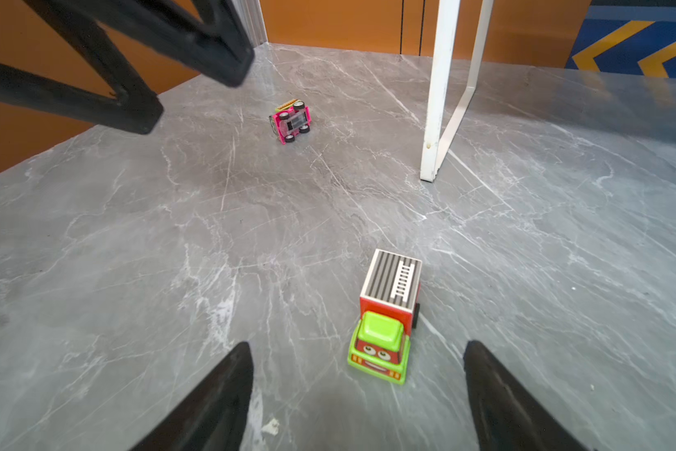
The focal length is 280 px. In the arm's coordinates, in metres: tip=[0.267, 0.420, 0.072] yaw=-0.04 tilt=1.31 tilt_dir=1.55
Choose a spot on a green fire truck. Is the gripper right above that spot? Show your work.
Green fire truck: at (385, 317)
Spot straight below the gripper: (364, 404)
Offset right in the image ≈ 0.012 m
Offset up in the image ≈ 0.025 m
Image right, in the arm's axes = (cos(yaw), sin(yaw)) = (cos(-0.04), sin(-0.04)) = (0.999, -0.040)
Image up, in the arm's axes = (-sin(yaw), cos(yaw)) = (0.040, 0.999)
Move = offset right * image right + offset up * image up = 0.012 * (0.999, -0.040) + 0.025 * (0.040, 0.999) = (0.013, 0.024) m
New position = tip + move = (0.267, 0.420) + (0.013, 0.024) = (0.280, 0.444) m
Length of the move = sqrt(0.013^2 + 0.024^2) = 0.027 m
Lined up (within 0.02 m)? 0.027 >= 0.02, so no
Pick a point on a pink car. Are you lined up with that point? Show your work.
Pink car: at (291, 121)
Spot straight below the gripper: (364, 404)
Offset right in the image ≈ -0.072 m
Offset up in the image ≈ 0.237 m
Image right, in the arm's axes = (cos(yaw), sin(yaw)) = (cos(-0.04), sin(-0.04)) = (0.999, -0.040)
Image up, in the arm's axes = (-sin(yaw), cos(yaw)) = (0.040, 0.999)
Move = offset right * image right + offset up * image up = -0.072 * (0.999, -0.040) + 0.237 * (0.040, 0.999) = (-0.062, 0.240) m
New position = tip + move = (0.267, 0.420) + (-0.062, 0.240) = (0.205, 0.660) m
Length of the move = sqrt((-0.062)^2 + 0.240^2) = 0.248 m
Lined up (within 0.02 m)? 0.248 >= 0.02, so no
